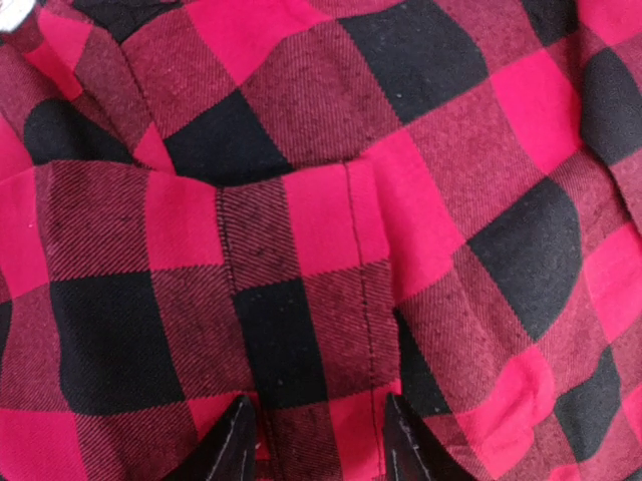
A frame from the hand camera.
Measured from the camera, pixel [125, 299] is 7.7 centimetres away.
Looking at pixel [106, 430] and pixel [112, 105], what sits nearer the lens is pixel [106, 430].
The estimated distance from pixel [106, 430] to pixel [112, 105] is 9.7 centimetres.
